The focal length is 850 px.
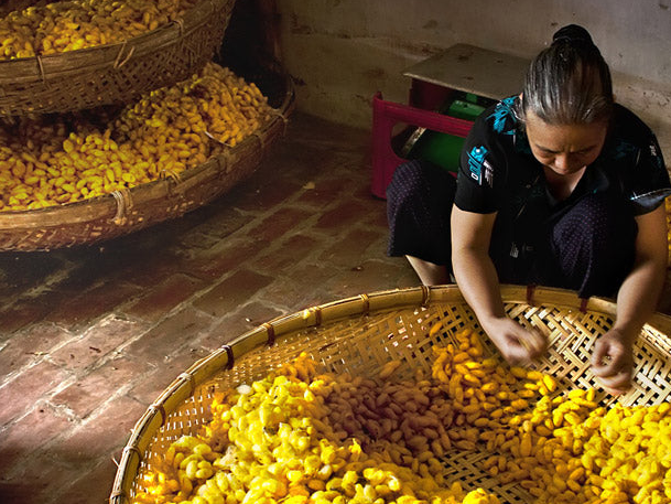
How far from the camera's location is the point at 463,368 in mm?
2079

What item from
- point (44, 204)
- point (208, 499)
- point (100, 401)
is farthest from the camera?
point (44, 204)

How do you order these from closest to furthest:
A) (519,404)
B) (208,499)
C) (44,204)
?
(208,499), (519,404), (44,204)

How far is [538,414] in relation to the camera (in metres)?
1.98

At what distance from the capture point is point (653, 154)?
2.06m

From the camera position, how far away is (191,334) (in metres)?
2.89

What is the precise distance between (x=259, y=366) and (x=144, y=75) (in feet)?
4.81

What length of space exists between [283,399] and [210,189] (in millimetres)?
1630

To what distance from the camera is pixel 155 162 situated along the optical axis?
10.8 ft

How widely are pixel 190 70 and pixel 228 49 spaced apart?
4.04ft

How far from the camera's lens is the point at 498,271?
2.47 metres

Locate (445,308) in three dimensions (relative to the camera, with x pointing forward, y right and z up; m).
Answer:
(2.20, 0.29, -0.15)

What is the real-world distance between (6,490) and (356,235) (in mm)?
1630

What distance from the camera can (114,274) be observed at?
3251 millimetres

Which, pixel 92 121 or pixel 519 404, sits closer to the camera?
pixel 519 404

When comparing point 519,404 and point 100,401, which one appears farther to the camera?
point 100,401

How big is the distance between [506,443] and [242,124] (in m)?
2.04

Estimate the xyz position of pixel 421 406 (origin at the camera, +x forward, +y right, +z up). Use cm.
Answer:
(201, 20, -36)

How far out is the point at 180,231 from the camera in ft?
11.6

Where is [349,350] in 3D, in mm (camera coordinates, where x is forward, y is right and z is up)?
(2117, 36, -243)

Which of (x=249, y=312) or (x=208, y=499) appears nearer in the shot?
(x=208, y=499)

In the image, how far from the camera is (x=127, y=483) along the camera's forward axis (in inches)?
64.2

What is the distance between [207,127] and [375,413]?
6.07ft
